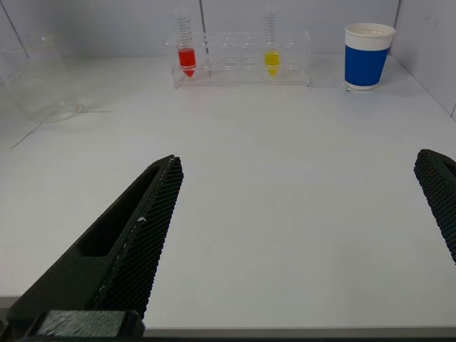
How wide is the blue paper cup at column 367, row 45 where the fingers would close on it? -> roughly 61 millimeters
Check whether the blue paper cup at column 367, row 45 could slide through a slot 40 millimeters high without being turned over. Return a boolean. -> false
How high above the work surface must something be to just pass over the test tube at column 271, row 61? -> roughly 81 millimeters
